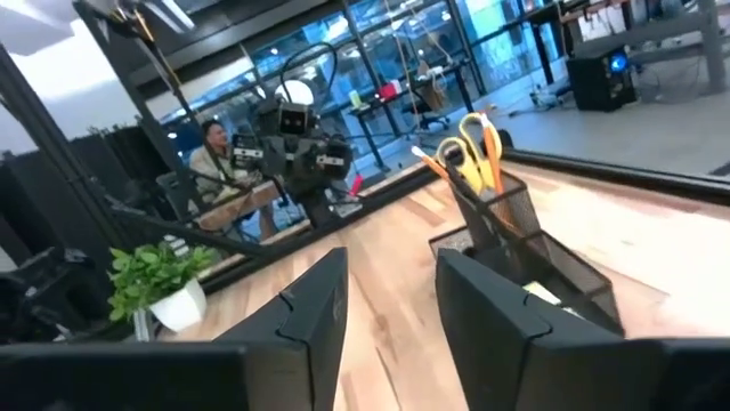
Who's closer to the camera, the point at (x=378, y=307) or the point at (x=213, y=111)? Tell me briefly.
Looks like the point at (x=378, y=307).
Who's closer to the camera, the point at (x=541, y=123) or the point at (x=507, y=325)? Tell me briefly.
Looks like the point at (x=507, y=325).
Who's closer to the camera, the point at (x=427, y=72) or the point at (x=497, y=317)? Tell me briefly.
Looks like the point at (x=497, y=317).
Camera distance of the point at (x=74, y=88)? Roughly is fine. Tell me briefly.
Somewhere near 11 ft.
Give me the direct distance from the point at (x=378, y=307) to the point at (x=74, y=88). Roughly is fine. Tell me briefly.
Approximately 13 ft.
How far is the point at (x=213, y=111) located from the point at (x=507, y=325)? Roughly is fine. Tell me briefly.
Around 16 ft, point to point.
